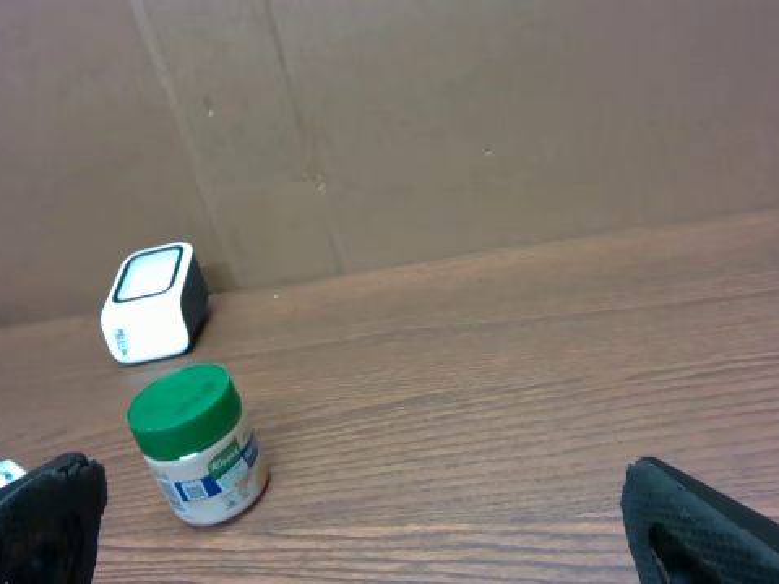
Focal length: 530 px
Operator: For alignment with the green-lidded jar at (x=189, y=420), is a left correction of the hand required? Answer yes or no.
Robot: yes
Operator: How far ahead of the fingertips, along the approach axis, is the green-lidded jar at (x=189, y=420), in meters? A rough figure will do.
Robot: Roughly 0.17 m.
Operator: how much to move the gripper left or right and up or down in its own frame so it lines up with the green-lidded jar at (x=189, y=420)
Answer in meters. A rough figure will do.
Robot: Left: 0.11 m / down: 0.12 m.
